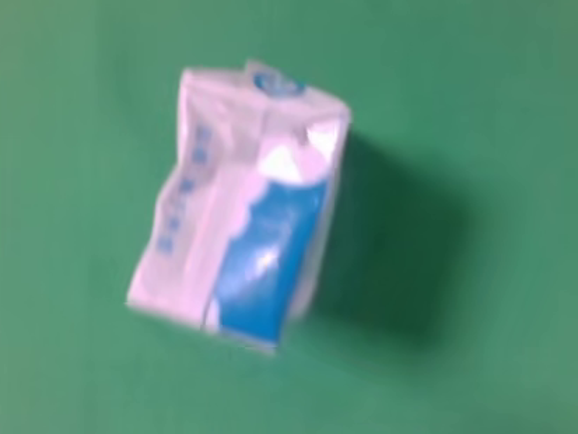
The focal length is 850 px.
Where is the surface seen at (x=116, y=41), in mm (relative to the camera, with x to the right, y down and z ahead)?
(-65, -66, 325)

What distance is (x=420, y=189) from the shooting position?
1.065 feet

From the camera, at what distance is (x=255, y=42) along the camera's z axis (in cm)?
32.4

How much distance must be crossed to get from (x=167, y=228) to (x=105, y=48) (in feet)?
0.446

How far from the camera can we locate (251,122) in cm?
21.4

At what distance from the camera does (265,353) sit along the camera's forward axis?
0.325 m

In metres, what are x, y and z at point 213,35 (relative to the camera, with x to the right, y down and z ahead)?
(-0.029, -0.068, 0.324)

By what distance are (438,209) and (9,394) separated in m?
0.178

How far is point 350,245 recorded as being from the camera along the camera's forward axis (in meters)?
0.325

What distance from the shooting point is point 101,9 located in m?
0.325

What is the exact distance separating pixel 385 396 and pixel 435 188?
0.269 ft

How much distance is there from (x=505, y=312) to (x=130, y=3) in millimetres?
184

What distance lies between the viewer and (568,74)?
324mm

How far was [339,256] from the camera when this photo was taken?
325 mm

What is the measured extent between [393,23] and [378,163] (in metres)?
0.053

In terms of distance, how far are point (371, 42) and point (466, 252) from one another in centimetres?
8.7

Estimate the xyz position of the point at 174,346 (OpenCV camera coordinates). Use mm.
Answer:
(-44, 50, 325)

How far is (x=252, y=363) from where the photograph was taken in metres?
0.325
